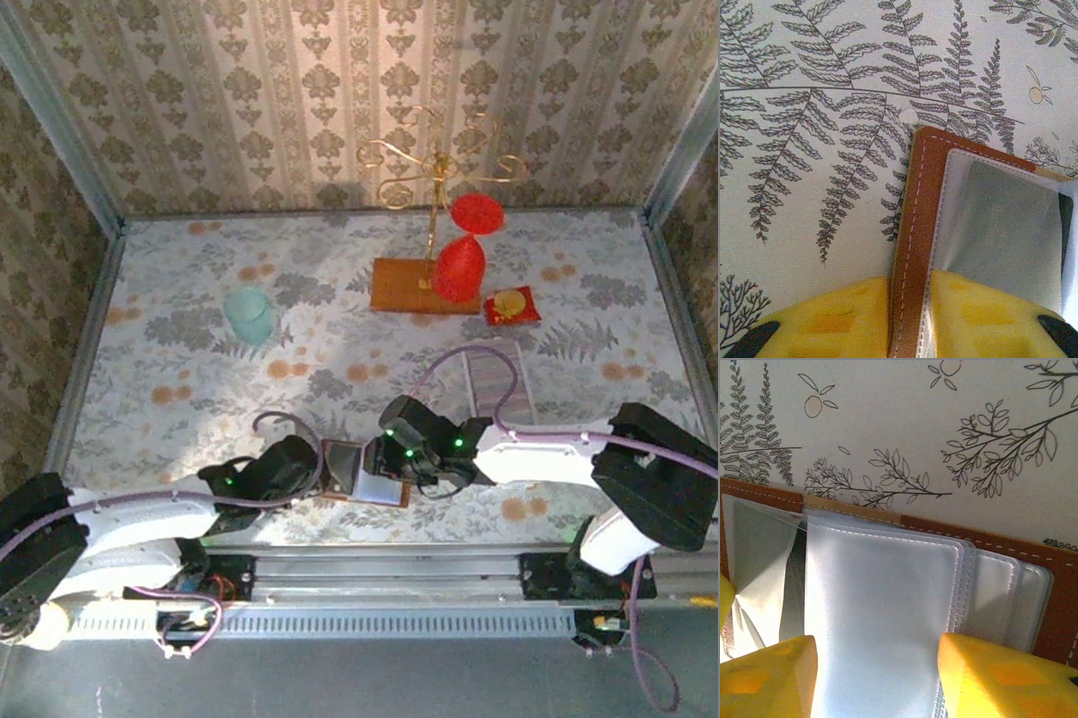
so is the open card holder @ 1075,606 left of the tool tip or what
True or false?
False
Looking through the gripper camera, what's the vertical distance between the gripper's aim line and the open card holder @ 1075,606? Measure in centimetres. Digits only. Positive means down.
-2.4
